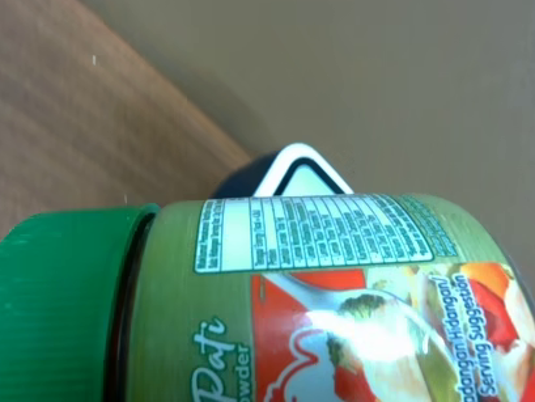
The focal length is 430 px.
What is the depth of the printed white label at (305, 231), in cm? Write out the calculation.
Physical size: about 3.8 cm
Edge pixels: (197, 236), (416, 227)
Size in pixels = sqrt((416 - 197)^2 + (236 - 227)^2) = 219 px
Depth = focal length * physical size / size in pixels = 430 * 3.8 / 219 = 7.5 cm
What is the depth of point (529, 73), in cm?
26.9
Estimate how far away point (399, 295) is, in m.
0.064
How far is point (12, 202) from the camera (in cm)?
21.9
